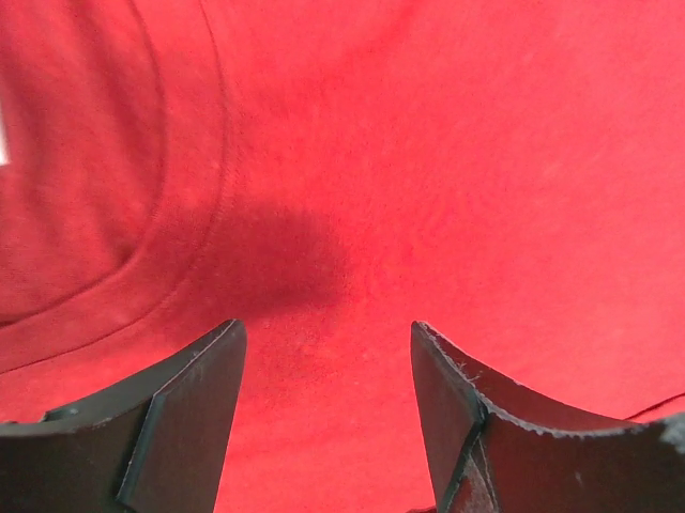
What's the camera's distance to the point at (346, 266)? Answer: Roughly 18.0 cm from the viewpoint.
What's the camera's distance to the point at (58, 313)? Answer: Roughly 15.0 cm from the viewpoint.
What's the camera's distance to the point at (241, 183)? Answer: Roughly 15.4 cm from the viewpoint.
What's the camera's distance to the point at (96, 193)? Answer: Roughly 14.0 cm from the viewpoint.
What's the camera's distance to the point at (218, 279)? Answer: Roughly 16.4 cm from the viewpoint.
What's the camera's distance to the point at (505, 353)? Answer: Roughly 23.2 cm from the viewpoint.
